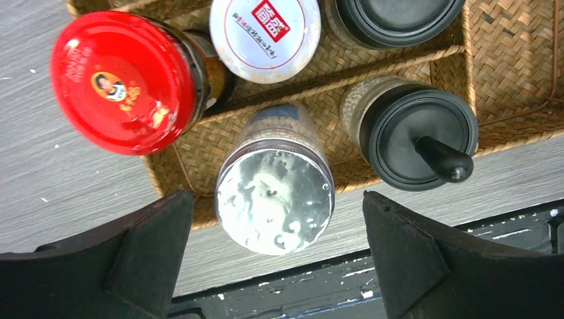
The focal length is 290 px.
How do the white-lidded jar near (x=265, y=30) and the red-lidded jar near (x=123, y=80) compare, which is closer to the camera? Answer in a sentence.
Of the two, the white-lidded jar near (x=265, y=30) and the red-lidded jar near (x=123, y=80), the one nearest the camera is the red-lidded jar.
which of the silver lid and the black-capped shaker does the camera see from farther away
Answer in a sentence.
Of the silver lid and the black-capped shaker, the one sitting further away is the black-capped shaker.
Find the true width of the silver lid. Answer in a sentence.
The silver lid is approximately 54mm in width.
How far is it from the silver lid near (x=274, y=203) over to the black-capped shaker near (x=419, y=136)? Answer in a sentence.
The vector from the silver lid to the black-capped shaker has a length of 91mm.
